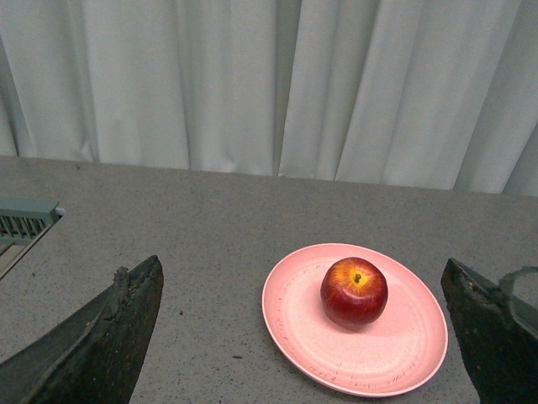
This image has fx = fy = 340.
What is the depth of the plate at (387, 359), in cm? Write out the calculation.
Physical size ≈ 22.1 cm
Opposite edges: (268, 277), (440, 363)
Size in pixels = √((440 − 268)² + (363 − 277)²) = 192 px
Distance from the camera = focal length × physical size / size in pixels = 340 × 22.1 / 192 = 39.1 cm
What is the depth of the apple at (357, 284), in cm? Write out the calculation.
Physical size ≈ 8.2 cm
Opposite edges: (338, 324), (369, 262)
Size in pixels = √((369 − 338)² + (324 − 262)²) = 69 px
Distance from the camera = focal length × physical size / size in pixels = 340 × 8.2 / 69 = 40.4 cm
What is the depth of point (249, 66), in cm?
62.6
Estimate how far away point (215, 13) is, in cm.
58.5
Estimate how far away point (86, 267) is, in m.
0.486
